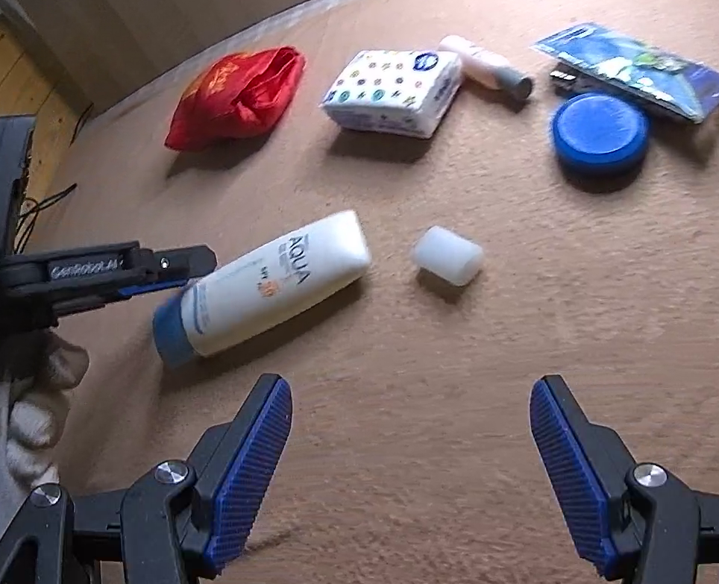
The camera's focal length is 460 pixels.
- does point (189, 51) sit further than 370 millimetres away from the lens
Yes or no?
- Yes.
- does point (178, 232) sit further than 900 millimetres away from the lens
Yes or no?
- No.
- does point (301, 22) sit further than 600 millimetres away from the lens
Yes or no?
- No.
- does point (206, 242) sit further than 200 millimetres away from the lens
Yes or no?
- Yes.
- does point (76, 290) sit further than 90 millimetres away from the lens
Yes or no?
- Yes.
